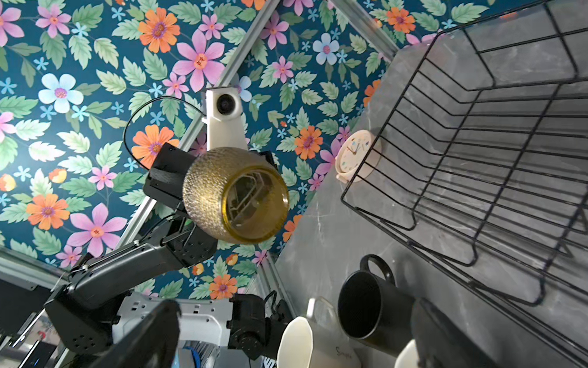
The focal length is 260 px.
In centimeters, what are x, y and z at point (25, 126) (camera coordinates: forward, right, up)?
(61.3, -64.4, 13.0)

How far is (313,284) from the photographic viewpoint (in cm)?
61.1

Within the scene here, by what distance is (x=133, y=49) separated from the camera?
63.9cm

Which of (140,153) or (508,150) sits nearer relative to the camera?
(508,150)

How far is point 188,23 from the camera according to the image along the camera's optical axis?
0.659 meters

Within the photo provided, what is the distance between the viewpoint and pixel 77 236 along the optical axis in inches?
27.59

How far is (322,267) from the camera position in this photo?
0.610 m

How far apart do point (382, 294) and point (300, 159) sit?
555mm

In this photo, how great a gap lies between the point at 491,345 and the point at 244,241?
12.38 inches

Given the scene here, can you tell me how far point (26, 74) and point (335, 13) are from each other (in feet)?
2.680

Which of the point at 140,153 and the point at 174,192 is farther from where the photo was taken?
the point at 140,153

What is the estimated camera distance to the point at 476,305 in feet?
1.101

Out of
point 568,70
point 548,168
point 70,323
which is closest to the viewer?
point 548,168

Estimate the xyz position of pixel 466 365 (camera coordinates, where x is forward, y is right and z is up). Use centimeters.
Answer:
(6.9, 4.3, -4.2)

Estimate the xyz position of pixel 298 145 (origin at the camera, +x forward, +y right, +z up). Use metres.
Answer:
(0.834, 0.018, 0.119)

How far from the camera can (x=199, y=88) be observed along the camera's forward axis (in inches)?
27.74

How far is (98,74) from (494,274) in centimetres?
87.3

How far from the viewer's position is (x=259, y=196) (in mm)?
183

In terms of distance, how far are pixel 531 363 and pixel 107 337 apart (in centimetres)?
56.1

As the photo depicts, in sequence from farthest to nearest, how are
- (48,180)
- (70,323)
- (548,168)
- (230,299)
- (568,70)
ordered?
(48,180)
(230,299)
(70,323)
(568,70)
(548,168)

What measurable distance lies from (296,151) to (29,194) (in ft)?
2.311

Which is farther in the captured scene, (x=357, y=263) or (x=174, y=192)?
(x=357, y=263)

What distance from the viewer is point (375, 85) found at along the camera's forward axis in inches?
34.04
